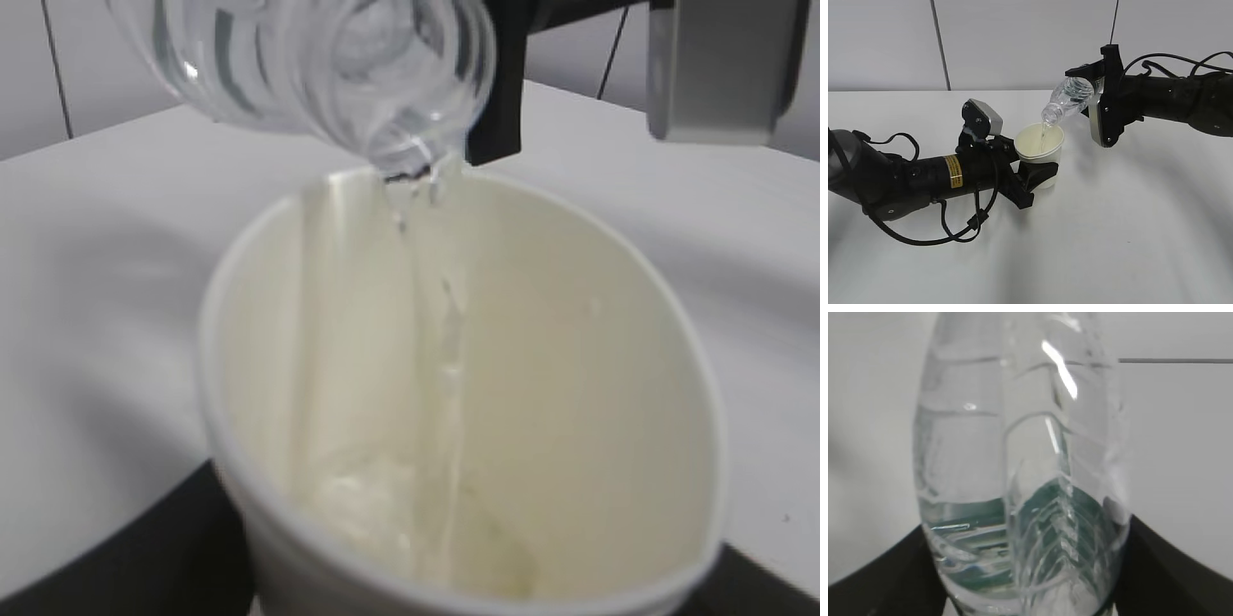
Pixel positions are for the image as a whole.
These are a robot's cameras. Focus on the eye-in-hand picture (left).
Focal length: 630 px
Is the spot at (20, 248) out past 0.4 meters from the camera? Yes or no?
no
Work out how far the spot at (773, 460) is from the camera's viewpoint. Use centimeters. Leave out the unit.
24.6
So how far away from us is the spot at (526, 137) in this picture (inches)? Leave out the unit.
20.1
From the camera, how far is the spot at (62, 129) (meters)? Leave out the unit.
0.410
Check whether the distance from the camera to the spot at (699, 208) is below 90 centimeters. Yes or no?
yes
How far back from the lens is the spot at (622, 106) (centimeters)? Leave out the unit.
61.7
